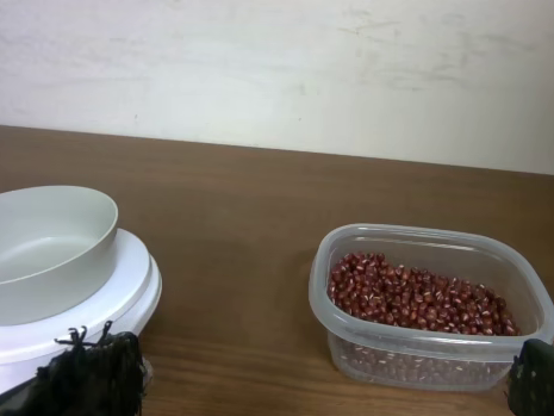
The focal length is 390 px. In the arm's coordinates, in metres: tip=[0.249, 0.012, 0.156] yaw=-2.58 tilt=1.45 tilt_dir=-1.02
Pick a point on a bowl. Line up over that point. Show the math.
Bowl: at (35, 233)
Where the gripper would land: below the image
Offset right in the image ≈ -0.239 m
Offset up in the image ≈ 0.195 m
Image right, in the arm's axes = (cos(yaw), sin(yaw)) = (cos(-2.58), sin(-2.58)) = (-0.846, -0.533)
Image up, in the arm's axes = (-sin(yaw), cos(yaw)) = (0.533, -0.846)
Move = offset right × image right + offset up × image up = -0.239 × (-0.846, -0.533) + 0.195 × (0.533, -0.846) = (0.306, -0.038) m
New position = tip + move = (0.249, 0.012) + (0.306, -0.038) = (0.555, -0.026) m
Length of the move = √(0.306² + (-0.038)²) = 0.308 m
Lined up to begin with (within 0.02 m)? 0.308 ≥ 0.02, so no
